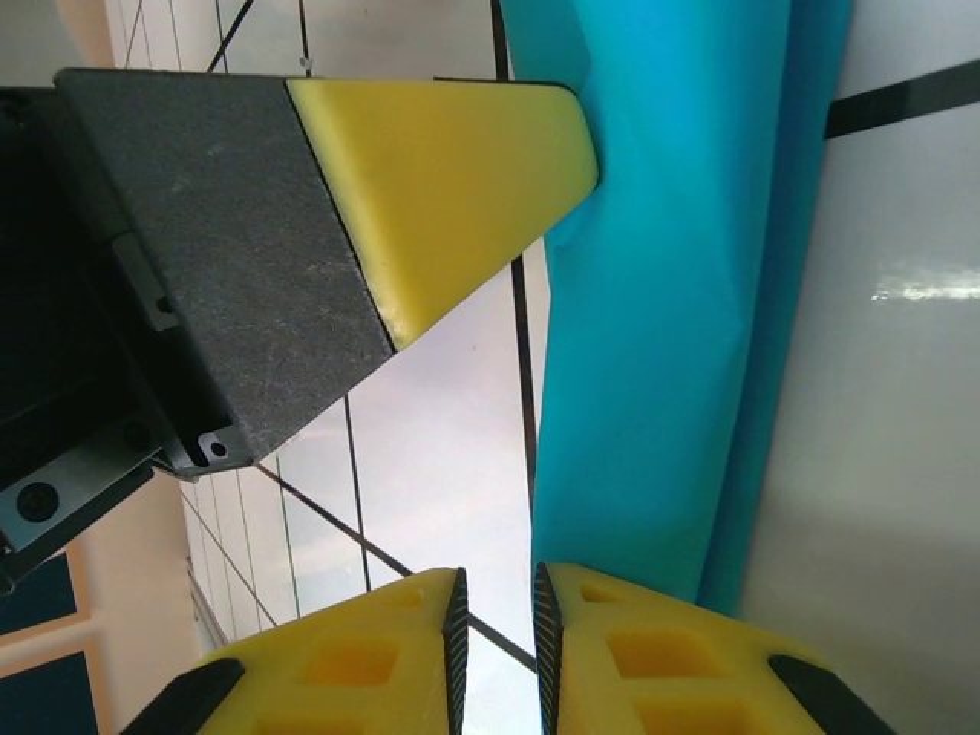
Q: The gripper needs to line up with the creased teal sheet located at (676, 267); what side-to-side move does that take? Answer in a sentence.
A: The off-center distance of the creased teal sheet from the gripper centerline is 2.3 centimetres to the right.
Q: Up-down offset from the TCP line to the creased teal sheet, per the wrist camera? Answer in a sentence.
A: According to the wrist camera, the creased teal sheet sits relative to the claw's center line at 4.9 centimetres up.
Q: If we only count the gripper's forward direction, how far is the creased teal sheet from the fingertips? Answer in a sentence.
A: Only counting the approach direction, the creased teal sheet is forward of the fingertip plane by 1.2 centimetres.
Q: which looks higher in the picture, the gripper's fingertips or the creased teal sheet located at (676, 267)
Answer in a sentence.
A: The creased teal sheet located at (676, 267) is higher in the picture.
